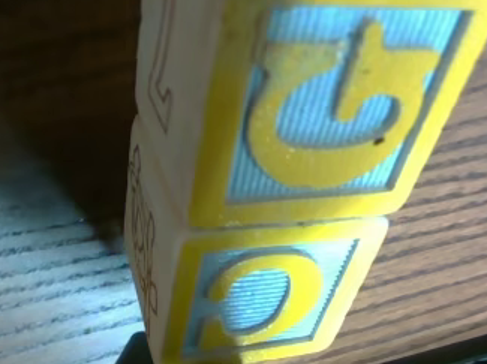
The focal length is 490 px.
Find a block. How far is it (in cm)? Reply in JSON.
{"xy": [309, 56], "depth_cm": 4.4}
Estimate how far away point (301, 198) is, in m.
0.06
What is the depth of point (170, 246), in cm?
6.1
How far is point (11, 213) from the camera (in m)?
0.09
